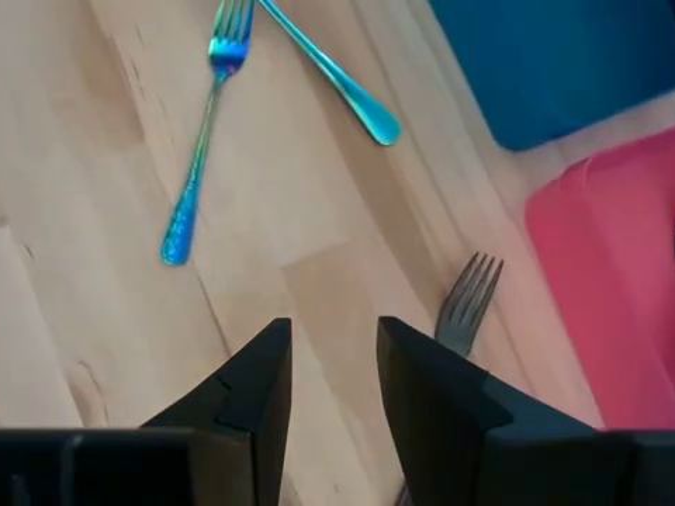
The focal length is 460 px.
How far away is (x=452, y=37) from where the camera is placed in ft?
1.048

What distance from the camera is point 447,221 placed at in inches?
11.91

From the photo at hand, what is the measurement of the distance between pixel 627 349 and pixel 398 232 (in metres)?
0.141

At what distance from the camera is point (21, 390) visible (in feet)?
0.783

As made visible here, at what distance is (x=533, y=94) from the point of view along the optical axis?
326mm

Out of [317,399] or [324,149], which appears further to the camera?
[324,149]

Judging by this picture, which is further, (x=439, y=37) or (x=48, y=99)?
(x=439, y=37)

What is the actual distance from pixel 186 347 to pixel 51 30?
0.706 ft

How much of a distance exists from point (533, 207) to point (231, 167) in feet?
0.636

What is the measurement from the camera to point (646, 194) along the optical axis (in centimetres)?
33.0

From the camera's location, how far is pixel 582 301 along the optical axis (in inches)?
11.22

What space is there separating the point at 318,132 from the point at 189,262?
11.6 cm

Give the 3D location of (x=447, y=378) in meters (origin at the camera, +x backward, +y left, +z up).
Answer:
(-0.074, -0.017, -0.020)

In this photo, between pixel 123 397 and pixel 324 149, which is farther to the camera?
pixel 324 149

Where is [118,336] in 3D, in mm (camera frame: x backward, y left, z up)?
(-253, 127, -49)

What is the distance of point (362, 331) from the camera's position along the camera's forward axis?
0.281 meters

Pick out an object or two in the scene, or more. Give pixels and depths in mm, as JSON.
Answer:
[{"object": "dark fork", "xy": [466, 304], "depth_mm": 294}]

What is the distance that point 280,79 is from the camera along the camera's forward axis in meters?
0.293
